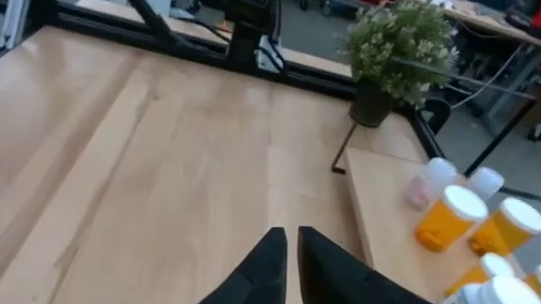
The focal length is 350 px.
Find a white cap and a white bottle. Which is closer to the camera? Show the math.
White cap: pixel (523, 215), depth ≈ 36.0 cm
White bottle: pixel (437, 177), depth ≈ 40.1 cm
Depths: 36.0 < 40.1
Closer to the camera: white cap
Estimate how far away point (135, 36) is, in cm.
63.5
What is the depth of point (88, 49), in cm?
59.9
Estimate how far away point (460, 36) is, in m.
2.784
